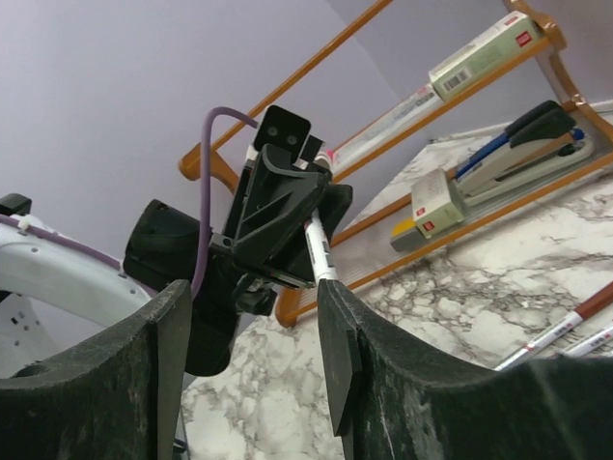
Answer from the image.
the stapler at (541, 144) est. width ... 0.08 meters
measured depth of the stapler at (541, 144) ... 0.49 meters
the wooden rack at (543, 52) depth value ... 0.46 meters
